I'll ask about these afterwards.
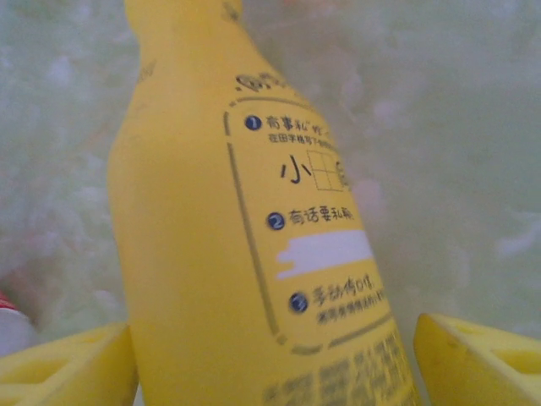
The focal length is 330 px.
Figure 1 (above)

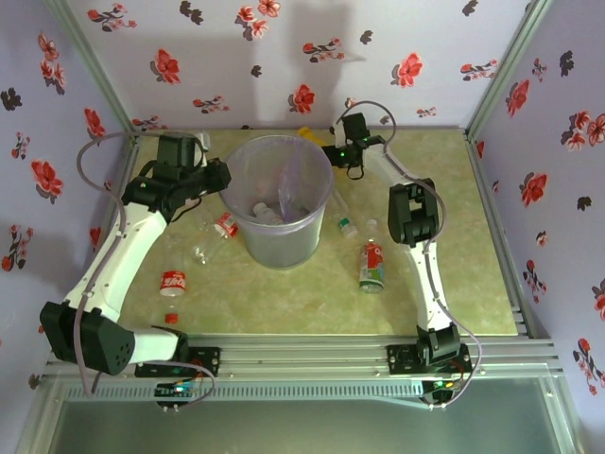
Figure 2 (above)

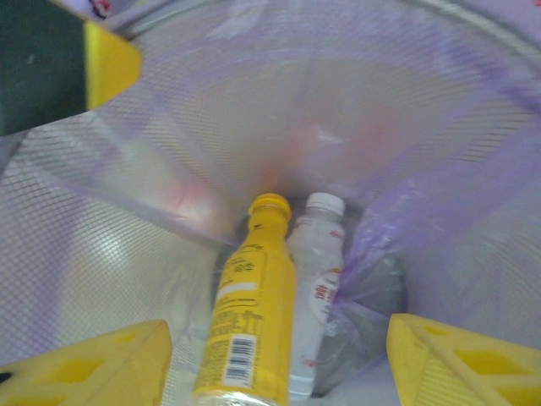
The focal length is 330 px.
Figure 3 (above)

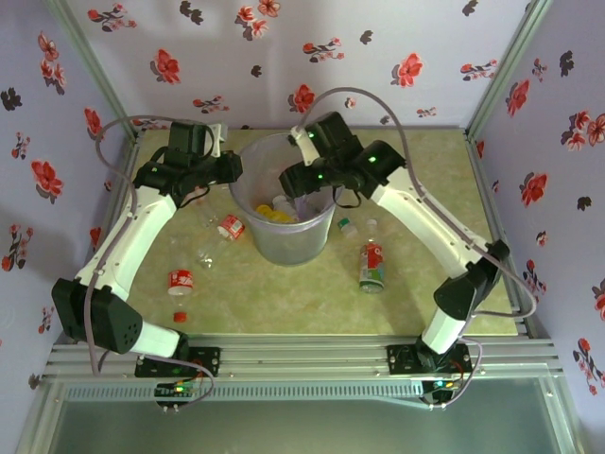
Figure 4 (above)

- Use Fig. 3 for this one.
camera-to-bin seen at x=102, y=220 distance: 213 mm
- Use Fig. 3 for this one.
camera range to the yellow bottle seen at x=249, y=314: 242 mm
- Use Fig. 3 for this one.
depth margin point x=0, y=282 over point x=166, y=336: 63 mm
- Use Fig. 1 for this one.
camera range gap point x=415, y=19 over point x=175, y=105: 46 mm
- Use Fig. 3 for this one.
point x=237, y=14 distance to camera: 163 mm
